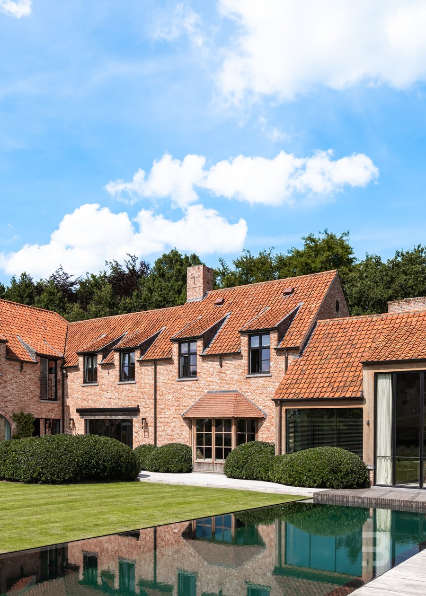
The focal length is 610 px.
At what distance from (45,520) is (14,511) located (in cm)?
160

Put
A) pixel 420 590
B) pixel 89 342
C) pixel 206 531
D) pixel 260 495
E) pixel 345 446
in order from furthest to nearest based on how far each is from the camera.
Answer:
pixel 89 342, pixel 345 446, pixel 260 495, pixel 206 531, pixel 420 590

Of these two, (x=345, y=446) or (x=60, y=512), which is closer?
(x=60, y=512)

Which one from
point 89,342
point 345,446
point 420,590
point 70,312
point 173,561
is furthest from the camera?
point 70,312

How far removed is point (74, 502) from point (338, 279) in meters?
16.8

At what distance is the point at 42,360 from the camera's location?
1291 inches

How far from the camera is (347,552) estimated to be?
37.7 feet

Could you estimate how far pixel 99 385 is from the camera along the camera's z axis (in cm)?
3167

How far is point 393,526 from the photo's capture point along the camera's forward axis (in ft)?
46.9

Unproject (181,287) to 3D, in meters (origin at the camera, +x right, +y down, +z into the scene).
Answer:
(-2.72, -0.87, 51.84)

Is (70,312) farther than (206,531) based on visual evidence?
Yes

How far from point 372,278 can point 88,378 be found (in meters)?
19.3

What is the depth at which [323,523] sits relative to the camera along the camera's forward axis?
571 inches

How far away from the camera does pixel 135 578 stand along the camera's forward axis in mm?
9391

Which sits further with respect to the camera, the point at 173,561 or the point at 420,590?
the point at 173,561

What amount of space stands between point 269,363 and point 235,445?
3.73 metres

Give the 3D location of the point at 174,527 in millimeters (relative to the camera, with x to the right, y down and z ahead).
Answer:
(-829, 4999, 13266)

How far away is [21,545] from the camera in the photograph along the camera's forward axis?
444 inches

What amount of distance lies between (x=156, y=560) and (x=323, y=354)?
50.3ft

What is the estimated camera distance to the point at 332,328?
2552 centimetres

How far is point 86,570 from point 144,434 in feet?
64.3

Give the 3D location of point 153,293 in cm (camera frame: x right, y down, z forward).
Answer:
(-486, -37, 4953)

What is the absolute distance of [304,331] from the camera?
2562 centimetres
